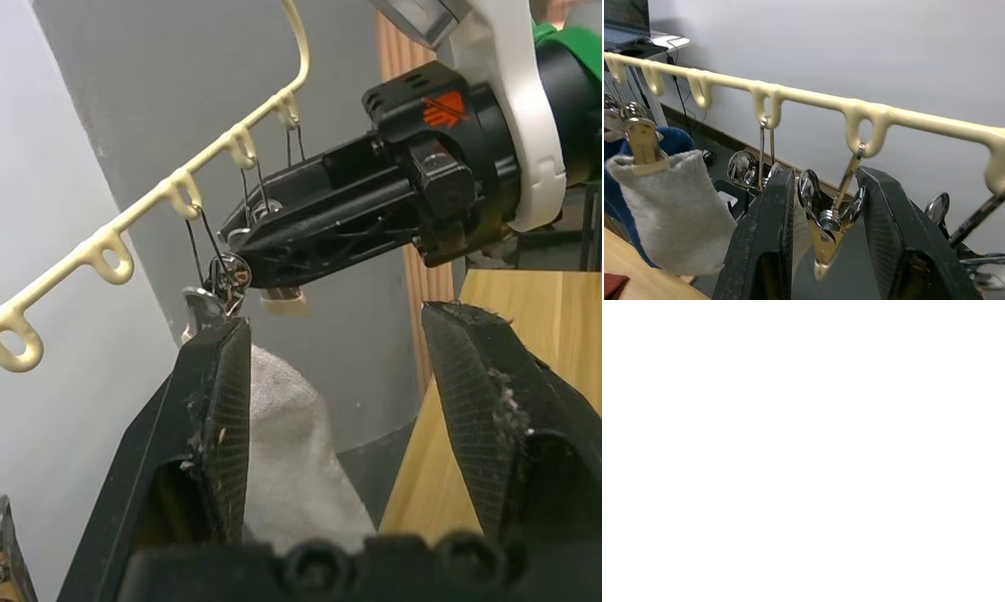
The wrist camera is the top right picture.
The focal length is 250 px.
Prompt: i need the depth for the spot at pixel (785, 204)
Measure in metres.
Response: 0.072

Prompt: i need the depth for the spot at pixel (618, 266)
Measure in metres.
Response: 0.296

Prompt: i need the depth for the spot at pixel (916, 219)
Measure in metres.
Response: 0.066

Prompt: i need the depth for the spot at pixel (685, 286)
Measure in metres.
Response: 0.278

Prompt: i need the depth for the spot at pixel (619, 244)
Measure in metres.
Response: 0.317

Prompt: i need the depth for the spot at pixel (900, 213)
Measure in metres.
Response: 0.068

